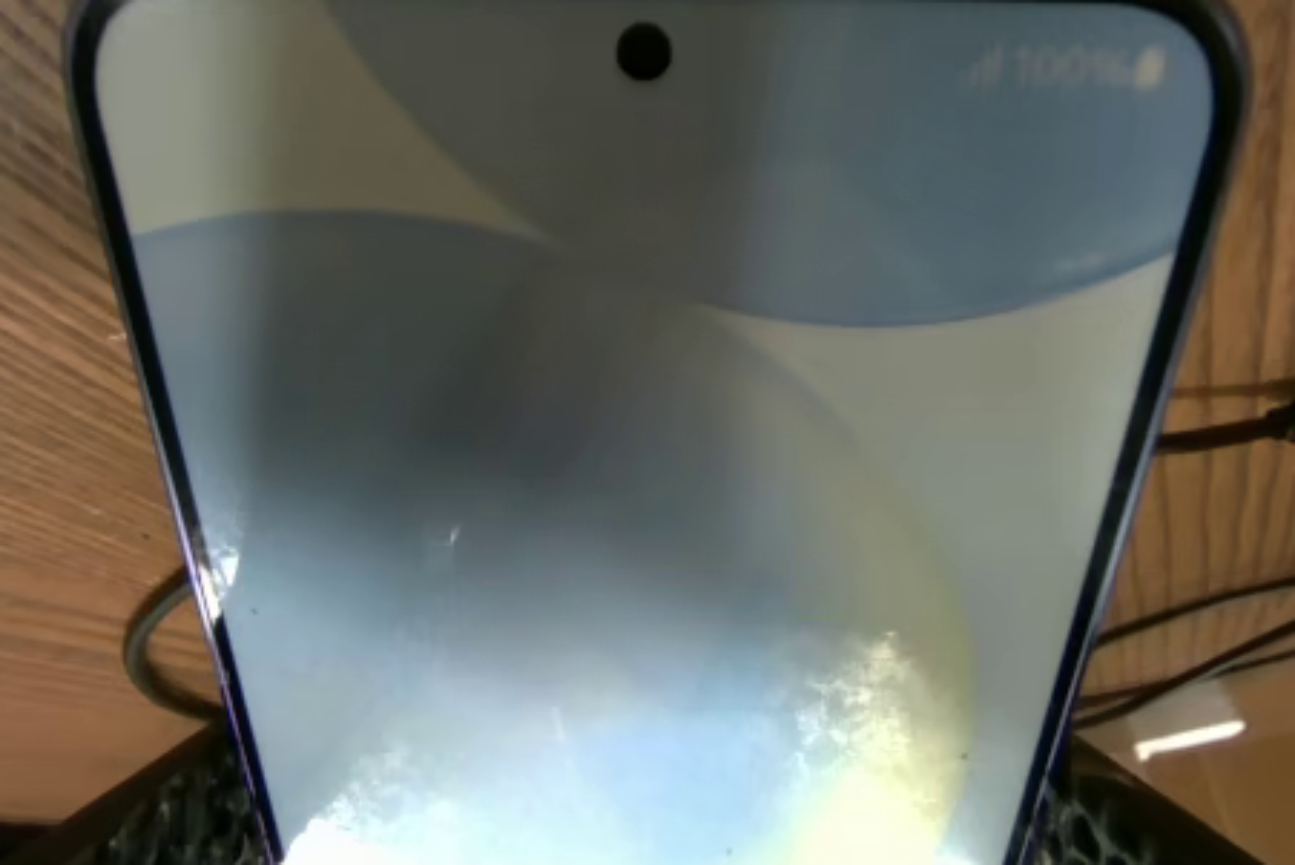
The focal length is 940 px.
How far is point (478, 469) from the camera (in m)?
0.071
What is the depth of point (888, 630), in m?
0.077
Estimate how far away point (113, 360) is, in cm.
13.0
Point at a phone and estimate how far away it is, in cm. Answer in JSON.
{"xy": [661, 265], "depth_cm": 6.3}
